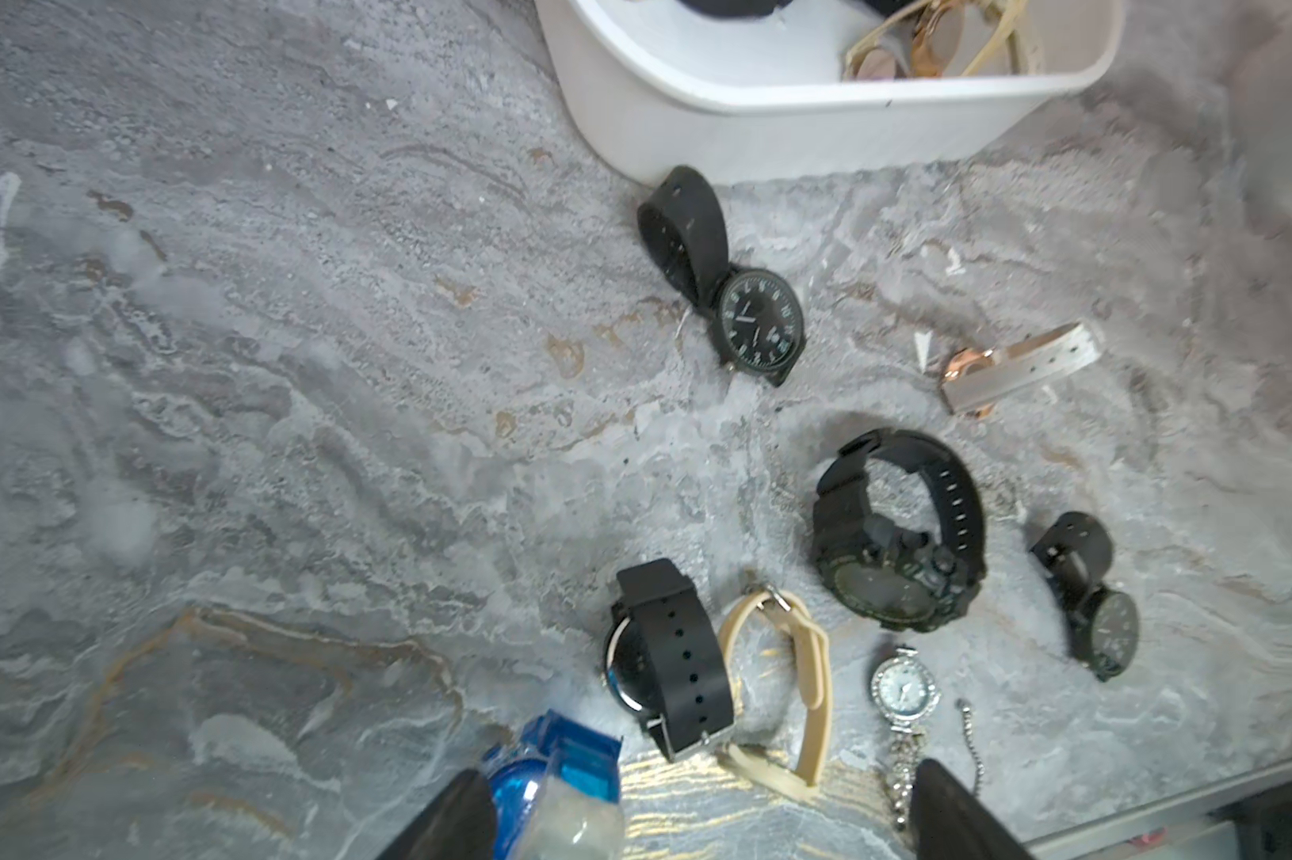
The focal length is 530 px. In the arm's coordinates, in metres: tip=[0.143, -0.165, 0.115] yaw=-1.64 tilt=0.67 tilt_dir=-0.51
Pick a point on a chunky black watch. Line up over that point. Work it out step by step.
Chunky black watch: pixel (664, 664)
Where the gripper would land: (613, 673)
Error right in the image: about 0.007 m
Error up in the image: about 0.010 m
Image right, in the arm's axes = (cos(yaw), sin(yaw)) = (cos(-1.64), sin(-1.64)) = (-0.069, -0.998)
Image up, in the arm's axes = (-sin(yaw), cos(yaw)) = (0.998, -0.069)
Move = error right * image right + error up * image up = 0.007 * (-0.069, -0.998) + 0.010 * (0.998, -0.069) = (0.009, -0.008) m
Goal = tip + move = (0.143, -0.165) + (0.009, -0.008) = (0.152, -0.173) m
Length of the move = sqrt(0.009^2 + (-0.008)^2) = 0.012 m
Lined up to begin with (within 0.02 m)? 0.012 < 0.02, so yes
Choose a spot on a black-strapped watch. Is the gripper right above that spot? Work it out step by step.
Black-strapped watch: pixel (907, 582)
Where the gripper would land: (613, 673)
Error right in the image: about 0.097 m
Error up in the image: about 0.030 m
Image right, in the arm's axes = (cos(yaw), sin(yaw)) = (cos(-1.64), sin(-1.64)) = (-0.069, -0.998)
Image up, in the arm's axes = (-sin(yaw), cos(yaw)) = (0.998, -0.069)
Move = error right * image right + error up * image up = 0.097 * (-0.069, -0.998) + 0.030 * (0.998, -0.069) = (0.023, -0.099) m
Goal = tip + move = (0.143, -0.165) + (0.023, -0.099) = (0.166, -0.264) m
Length of the move = sqrt(0.023^2 + (-0.099)^2) = 0.102 m
Lined up (within 0.02 m)? 0.102 >= 0.02, so no
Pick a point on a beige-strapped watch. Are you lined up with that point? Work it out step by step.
Beige-strapped watch: pixel (786, 611)
Where the gripper would land: (613, 673)
Error right in the image: about 0.062 m
Error up in the image: about 0.019 m
Image right, in the arm's axes = (cos(yaw), sin(yaw)) = (cos(-1.64), sin(-1.64)) = (-0.069, -0.998)
Image up, in the arm's axes = (-sin(yaw), cos(yaw)) = (0.998, -0.069)
Move = error right * image right + error up * image up = 0.062 * (-0.069, -0.998) + 0.019 * (0.998, -0.069) = (0.015, -0.063) m
Goal = tip + move = (0.143, -0.165) + (0.015, -0.063) = (0.158, -0.228) m
Length of the move = sqrt(0.015^2 + (-0.063)^2) = 0.065 m
Lined up (within 0.02 m)? 0.065 >= 0.02, so no
